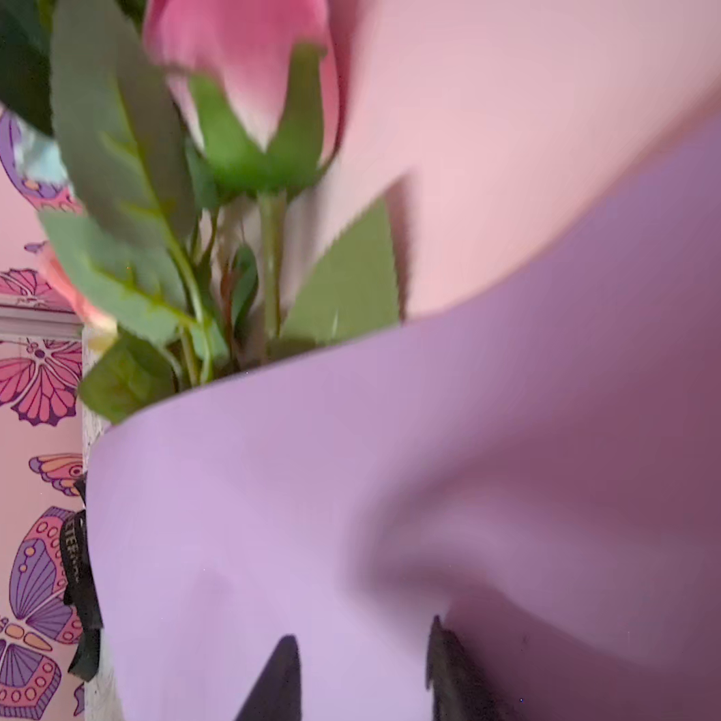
Q1. One statement says the bouquet at 174,104 is right of the image centre; another says it is left. Which should be rejected, the second or the first?
A1. the first

Q2. Which side should I shove the bouquet at 174,104 from, left or right, so it slides out of the frame across the more distant side edge?
A2. left

